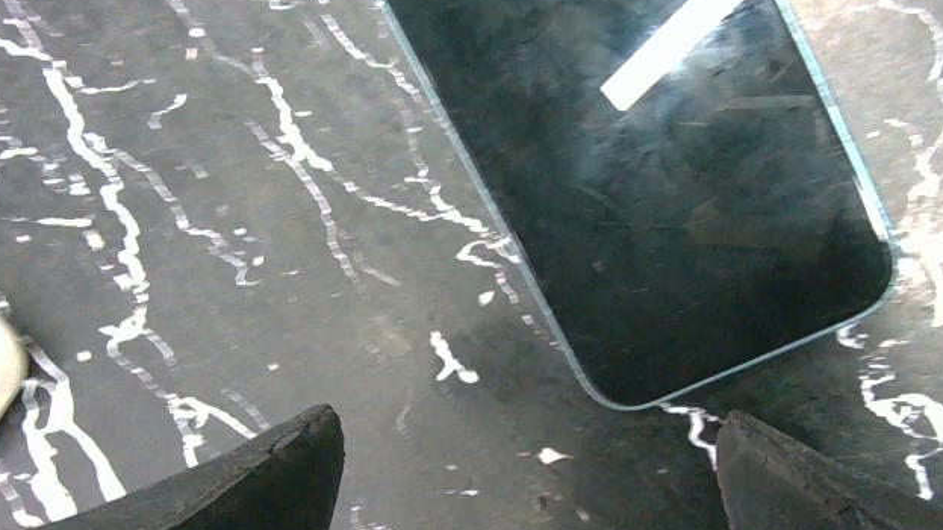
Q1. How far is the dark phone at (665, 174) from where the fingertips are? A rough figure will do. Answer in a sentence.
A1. From the end effector fingertips to the dark phone at (665, 174) it is 0.06 metres.

